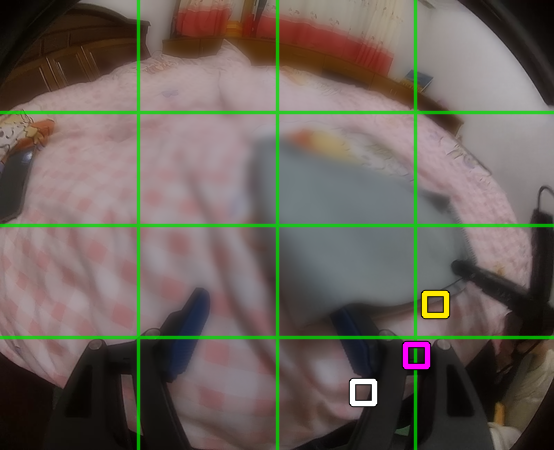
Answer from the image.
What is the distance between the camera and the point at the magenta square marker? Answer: 0.061 m
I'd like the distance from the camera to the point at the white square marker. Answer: 0.119 m
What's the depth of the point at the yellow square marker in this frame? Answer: 0.167 m
